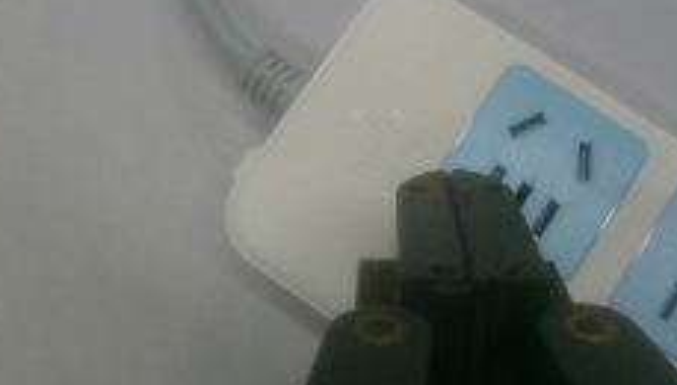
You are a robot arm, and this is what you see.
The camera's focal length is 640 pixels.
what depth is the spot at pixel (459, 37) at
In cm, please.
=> about 13.5 cm
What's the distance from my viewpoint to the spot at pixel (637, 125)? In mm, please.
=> about 127 mm
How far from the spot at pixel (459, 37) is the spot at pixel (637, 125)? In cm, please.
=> about 4.1 cm
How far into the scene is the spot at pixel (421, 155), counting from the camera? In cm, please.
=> about 13.1 cm
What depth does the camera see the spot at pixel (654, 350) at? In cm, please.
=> about 6.4 cm
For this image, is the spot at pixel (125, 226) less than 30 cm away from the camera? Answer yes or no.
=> yes
